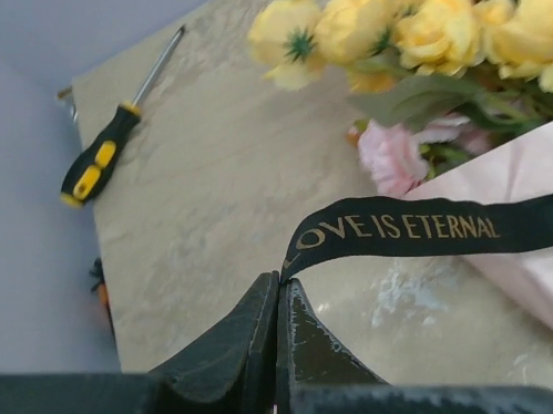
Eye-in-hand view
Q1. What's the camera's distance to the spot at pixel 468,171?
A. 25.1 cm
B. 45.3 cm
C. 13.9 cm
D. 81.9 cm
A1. A

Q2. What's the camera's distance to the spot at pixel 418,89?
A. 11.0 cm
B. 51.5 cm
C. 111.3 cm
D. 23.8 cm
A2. D

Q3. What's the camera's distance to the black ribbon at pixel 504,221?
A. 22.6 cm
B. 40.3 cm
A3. A

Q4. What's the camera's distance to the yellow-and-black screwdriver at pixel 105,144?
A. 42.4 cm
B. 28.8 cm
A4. A

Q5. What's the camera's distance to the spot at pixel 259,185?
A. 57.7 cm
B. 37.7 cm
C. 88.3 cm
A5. B

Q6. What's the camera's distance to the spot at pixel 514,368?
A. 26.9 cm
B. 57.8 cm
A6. A

